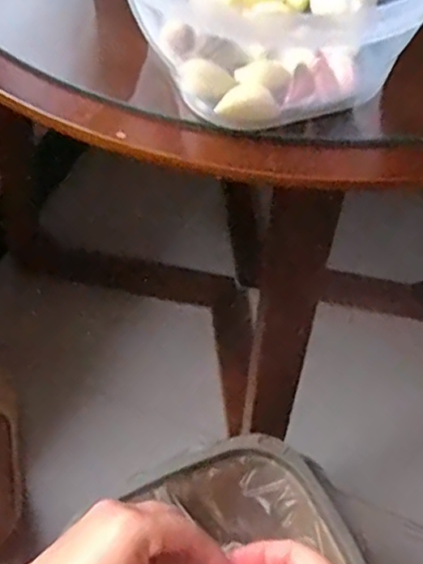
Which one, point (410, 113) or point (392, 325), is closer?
point (410, 113)

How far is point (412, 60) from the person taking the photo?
32.35 inches

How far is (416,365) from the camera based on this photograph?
960mm

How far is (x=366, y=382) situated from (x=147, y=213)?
41.6cm

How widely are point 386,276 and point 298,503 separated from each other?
0.46m

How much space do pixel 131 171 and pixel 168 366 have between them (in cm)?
29.0

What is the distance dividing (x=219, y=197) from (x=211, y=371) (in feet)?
0.83

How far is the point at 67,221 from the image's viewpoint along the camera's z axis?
93.2 cm

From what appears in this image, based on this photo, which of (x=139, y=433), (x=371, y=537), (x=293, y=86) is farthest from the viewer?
(x=139, y=433)

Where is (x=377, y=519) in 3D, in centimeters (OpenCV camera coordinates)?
(22.1, 31.6, 85.3)

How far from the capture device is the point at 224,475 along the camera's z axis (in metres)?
0.58

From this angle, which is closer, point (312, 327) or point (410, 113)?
point (410, 113)

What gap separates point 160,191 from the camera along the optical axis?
93.3 centimetres

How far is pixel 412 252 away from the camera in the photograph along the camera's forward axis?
910mm

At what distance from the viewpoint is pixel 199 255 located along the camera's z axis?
3.098 ft

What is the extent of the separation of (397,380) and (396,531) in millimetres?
221

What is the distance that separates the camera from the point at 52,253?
94.0cm

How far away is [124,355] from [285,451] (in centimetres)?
44.6

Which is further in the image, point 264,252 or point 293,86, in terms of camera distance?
point 264,252

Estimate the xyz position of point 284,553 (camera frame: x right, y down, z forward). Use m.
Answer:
(0.041, 0.152, 0.359)

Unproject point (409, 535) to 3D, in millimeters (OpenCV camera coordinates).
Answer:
(258, 330, 832)

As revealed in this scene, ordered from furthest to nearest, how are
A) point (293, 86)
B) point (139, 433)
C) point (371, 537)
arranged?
point (139, 433), point (371, 537), point (293, 86)

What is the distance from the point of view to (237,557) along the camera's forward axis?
366 mm
